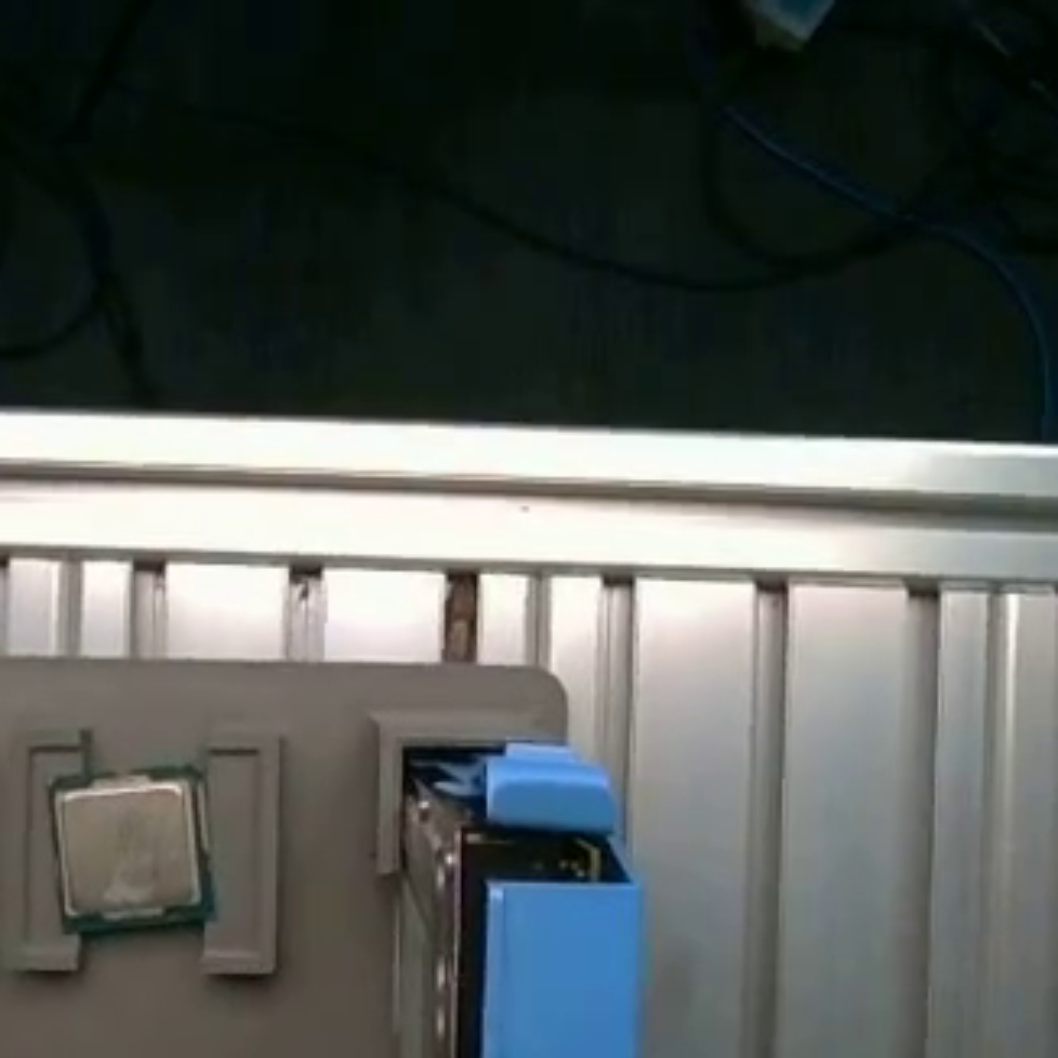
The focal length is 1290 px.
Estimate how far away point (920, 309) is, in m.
1.17
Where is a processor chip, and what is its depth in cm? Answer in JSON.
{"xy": [131, 829], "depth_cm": 30.6}
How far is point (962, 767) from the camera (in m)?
0.33
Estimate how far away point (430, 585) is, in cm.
33.0
